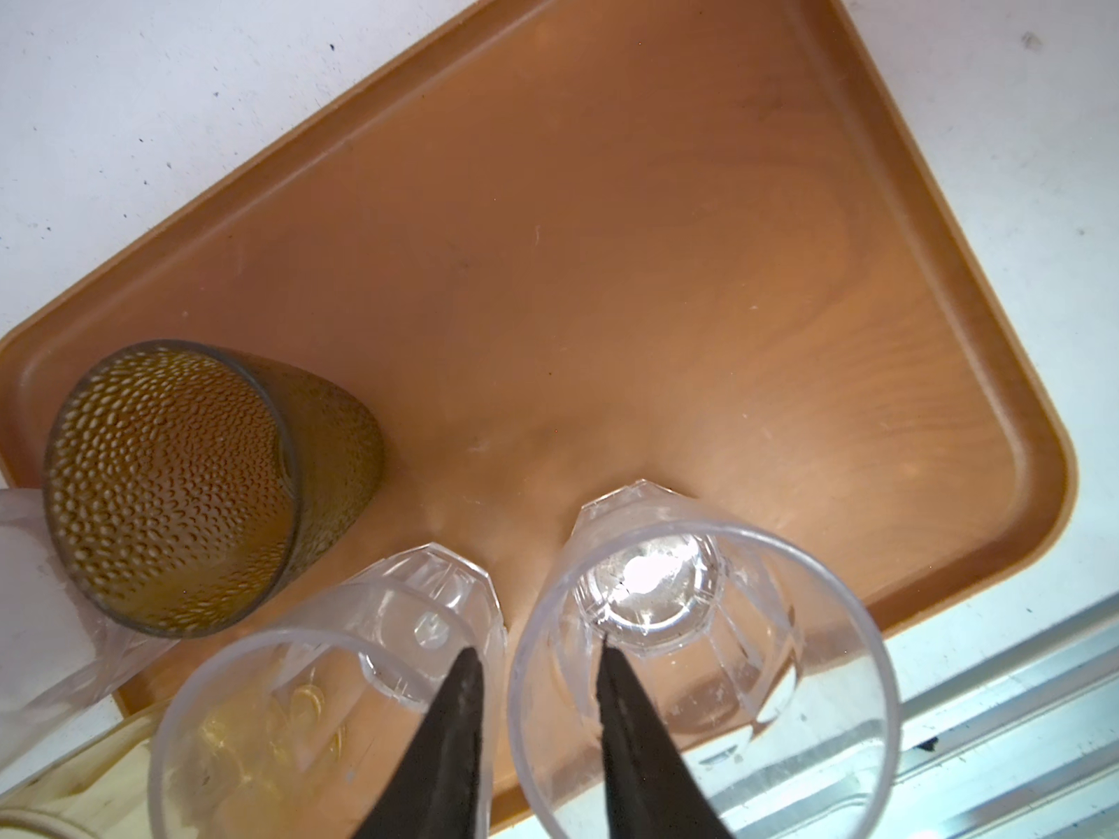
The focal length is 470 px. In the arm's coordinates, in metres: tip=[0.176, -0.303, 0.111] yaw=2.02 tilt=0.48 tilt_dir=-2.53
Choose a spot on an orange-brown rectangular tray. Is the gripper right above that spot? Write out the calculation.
Orange-brown rectangular tray: pixel (607, 242)
Spot straight below the gripper: (553, 546)
Gap right in the image ≈ 0.022 m
Gap up in the image ≈ 0.114 m
Image right, in the arm's axes = (cos(yaw), sin(yaw)) = (cos(2.02), sin(2.02)) = (-0.434, 0.901)
Image up, in the arm's axes = (-sin(yaw), cos(yaw)) = (-0.901, -0.434)
Move = gap right · image right + gap up · image up = 0.022 · (-0.434, 0.901) + 0.114 · (-0.901, -0.434) = (-0.112, -0.030) m
Target = tip + move = (0.176, -0.303) + (-0.112, -0.030) = (0.064, -0.333) m
Distance to move = √((-0.112)² + (-0.030)²) = 0.116 m
Lined up (within 0.02 m)? 0.116 ≥ 0.02, so no
